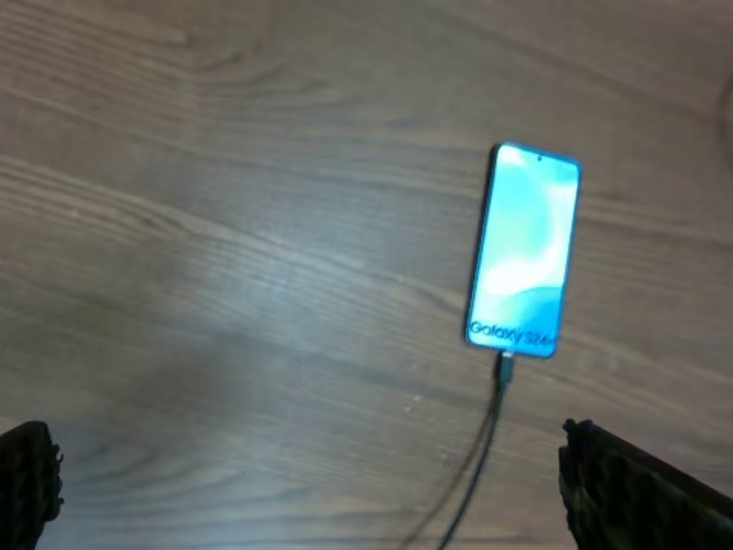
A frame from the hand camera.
Q: what length is the phone near (533, 185)
Use m. Number only.
A: 0.156
Q: Give me the depth of the phone near (533, 185). Use m. Number only.
A: 0.382
